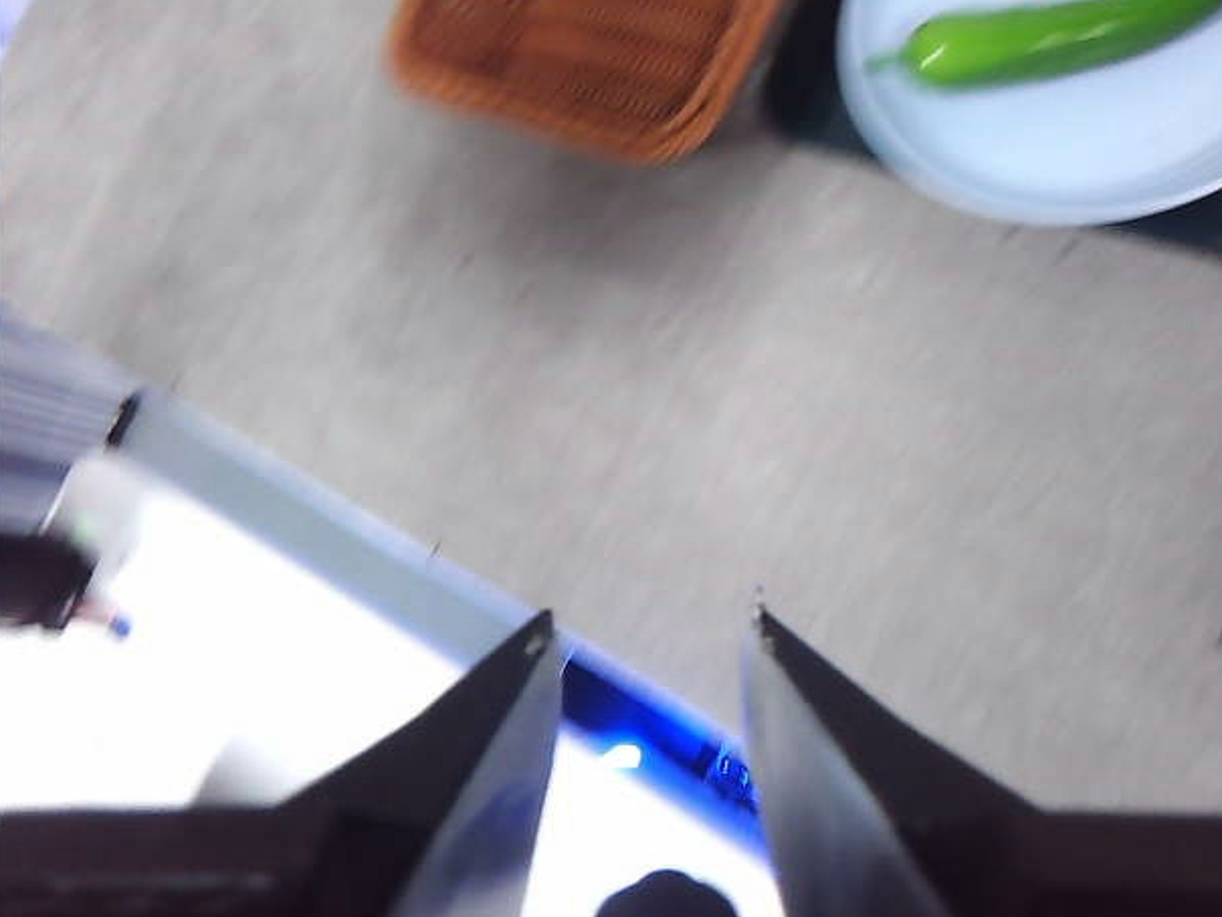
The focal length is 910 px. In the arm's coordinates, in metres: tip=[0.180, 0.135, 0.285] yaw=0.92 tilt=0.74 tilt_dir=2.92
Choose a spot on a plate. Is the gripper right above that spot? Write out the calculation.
Plate: pixel (1142, 136)
Spot straight below the gripper: (885, 714)
Offset right in the picture ≈ 0.118 m
Offset up in the picture ≈ 0.227 m
Picture right, in the arm's axes = (cos(yaw), sin(yaw)) = (cos(0.92), sin(0.92)) = (0.606, 0.796)
Picture up, in the arm's axes = (-sin(yaw), cos(yaw)) = (-0.796, 0.606)
Move = offset right * picture right + offset up * picture up = 0.118 * (0.606, 0.796) + 0.227 * (-0.796, 0.606) = (-0.109, 0.231) m
Target = tip + move = (0.180, 0.135) + (-0.109, 0.231) = (0.071, 0.366) m
Distance to move = sqrt((-0.109)^2 + 0.231^2) = 0.255 m
Lined up (within 0.02 m)? 0.255 >= 0.02, so no
